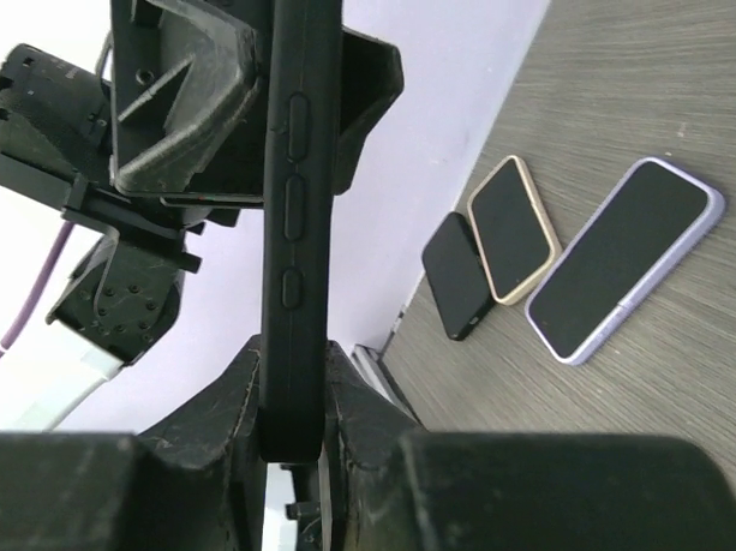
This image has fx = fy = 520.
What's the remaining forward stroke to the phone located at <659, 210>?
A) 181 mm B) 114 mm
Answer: A
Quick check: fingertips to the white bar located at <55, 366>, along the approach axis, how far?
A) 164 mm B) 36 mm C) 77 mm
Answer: C
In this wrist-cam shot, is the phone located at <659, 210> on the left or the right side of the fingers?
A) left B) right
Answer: B
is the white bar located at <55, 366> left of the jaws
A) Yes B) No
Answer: A
